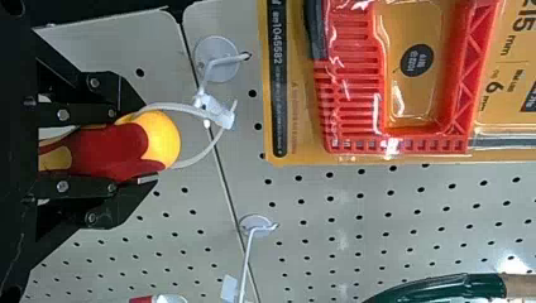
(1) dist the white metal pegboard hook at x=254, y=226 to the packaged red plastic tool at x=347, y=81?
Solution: 20.6 centimeters
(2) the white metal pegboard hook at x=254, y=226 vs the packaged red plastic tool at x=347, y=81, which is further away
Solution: the white metal pegboard hook
